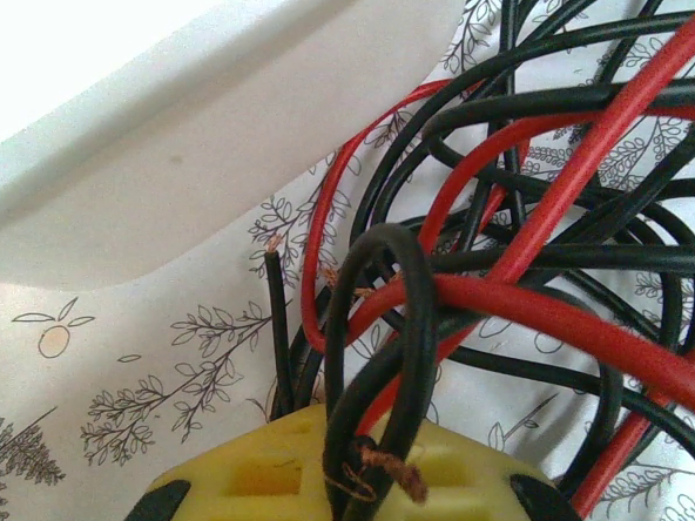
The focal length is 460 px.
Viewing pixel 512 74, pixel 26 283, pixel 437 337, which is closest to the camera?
pixel 437 337

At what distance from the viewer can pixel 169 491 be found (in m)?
0.062

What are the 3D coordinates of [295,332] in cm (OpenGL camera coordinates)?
(-1.2, -1.7, -10.8)

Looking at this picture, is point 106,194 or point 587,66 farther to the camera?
point 587,66

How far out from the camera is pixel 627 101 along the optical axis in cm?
5.4

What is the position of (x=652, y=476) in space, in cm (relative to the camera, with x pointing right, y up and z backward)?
(6.2, -4.4, -9.2)

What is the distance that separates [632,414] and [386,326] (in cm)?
5.1

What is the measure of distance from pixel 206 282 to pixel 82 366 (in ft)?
0.120

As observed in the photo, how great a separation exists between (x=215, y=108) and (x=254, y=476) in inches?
2.25

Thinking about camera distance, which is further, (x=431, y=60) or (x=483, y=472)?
(x=431, y=60)

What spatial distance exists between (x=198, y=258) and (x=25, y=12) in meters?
0.102

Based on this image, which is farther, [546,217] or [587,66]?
[587,66]

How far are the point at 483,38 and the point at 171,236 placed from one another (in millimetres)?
95

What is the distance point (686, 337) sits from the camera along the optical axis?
0.314 feet

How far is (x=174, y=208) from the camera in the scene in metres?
0.087

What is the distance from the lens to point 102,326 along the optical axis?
113mm

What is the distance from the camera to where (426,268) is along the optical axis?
5.7 cm

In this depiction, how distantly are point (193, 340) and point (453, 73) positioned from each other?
96 millimetres

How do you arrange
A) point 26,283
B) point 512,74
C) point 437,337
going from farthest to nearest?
point 512,74 > point 26,283 > point 437,337

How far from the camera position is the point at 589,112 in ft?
0.197

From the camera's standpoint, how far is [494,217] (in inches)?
4.22

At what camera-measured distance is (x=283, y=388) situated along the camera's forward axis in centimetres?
10.3

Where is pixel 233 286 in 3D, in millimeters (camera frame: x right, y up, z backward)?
(-28, -6, -112)
